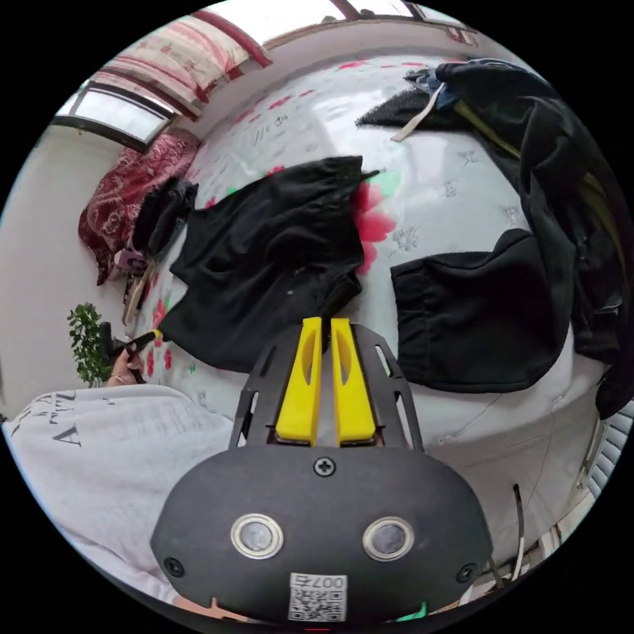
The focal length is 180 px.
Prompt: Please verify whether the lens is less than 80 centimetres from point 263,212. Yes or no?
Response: yes

